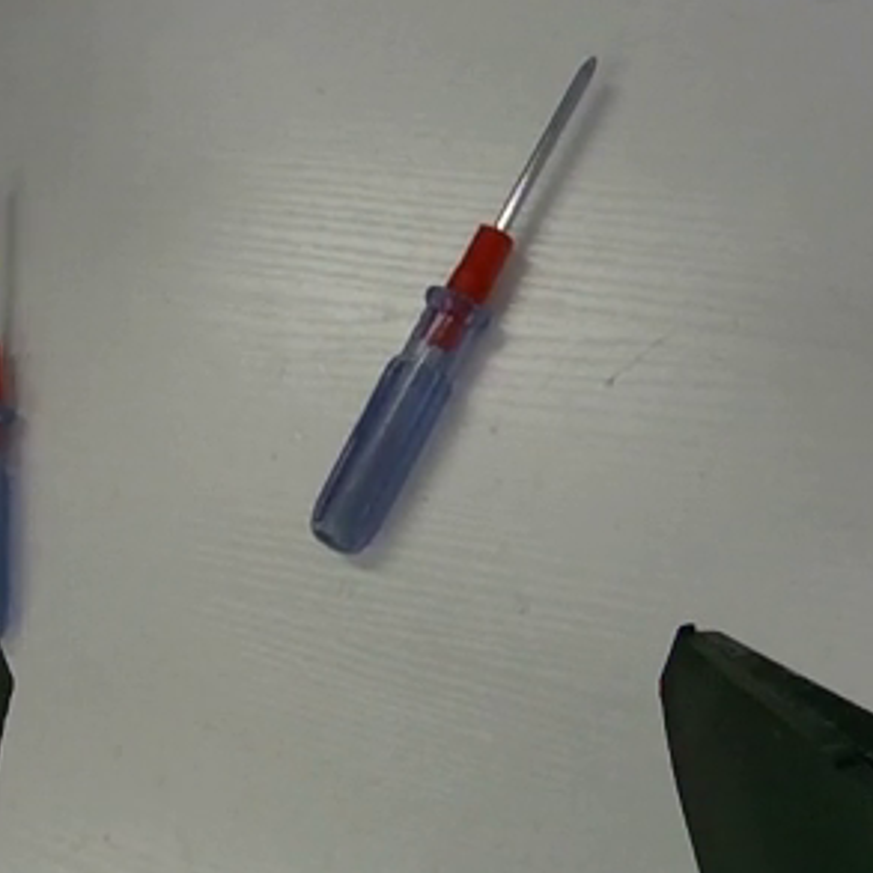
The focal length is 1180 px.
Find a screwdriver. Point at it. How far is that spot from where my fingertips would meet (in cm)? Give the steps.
Where the fingertips would meet: pixel (326, 654), depth ~ 14.9 cm
Screwdriver: pixel (400, 418), depth ~ 33.5 cm
Forward = object depth - fingertip depth = 33.5 - 14.9 = 18.6 cm
Right of the fingertips ~ 2.1 cm
Down from the fingertips ~ -4.1 cm
Distance = sqrt(forward**2 + right**2 + down**2) = sqrt(18.6**2 + 2.1**2 + (-4.1)**2) = 19.2 cm
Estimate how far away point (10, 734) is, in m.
0.389
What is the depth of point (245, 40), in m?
0.387
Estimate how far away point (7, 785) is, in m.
0.386
